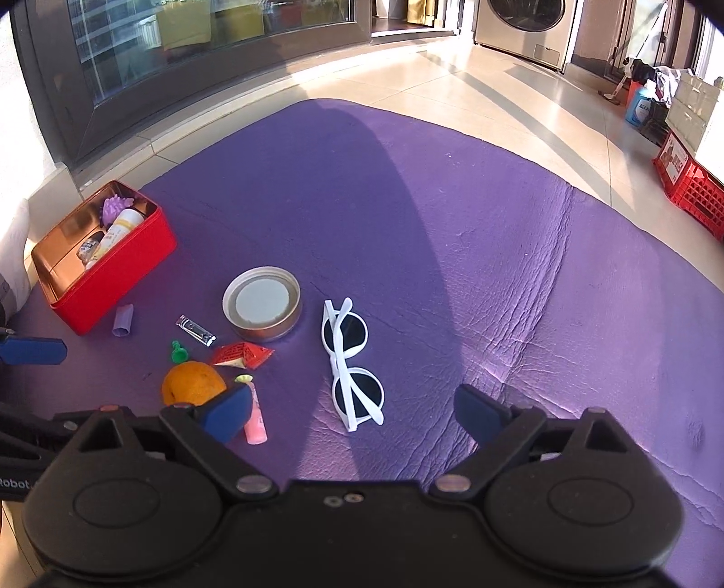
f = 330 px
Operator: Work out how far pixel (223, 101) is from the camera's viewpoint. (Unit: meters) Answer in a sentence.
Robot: It's 0.677 metres away.
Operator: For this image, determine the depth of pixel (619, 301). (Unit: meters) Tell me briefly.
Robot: Maybe 0.345 metres.
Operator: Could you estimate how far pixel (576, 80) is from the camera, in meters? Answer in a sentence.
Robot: Its depth is about 1.358 metres.
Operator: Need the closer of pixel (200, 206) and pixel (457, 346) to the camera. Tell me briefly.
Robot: Pixel (457, 346), it seems.
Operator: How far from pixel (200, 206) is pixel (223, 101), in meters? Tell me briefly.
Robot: roughly 0.446 metres
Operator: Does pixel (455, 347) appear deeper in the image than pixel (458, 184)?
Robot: nope
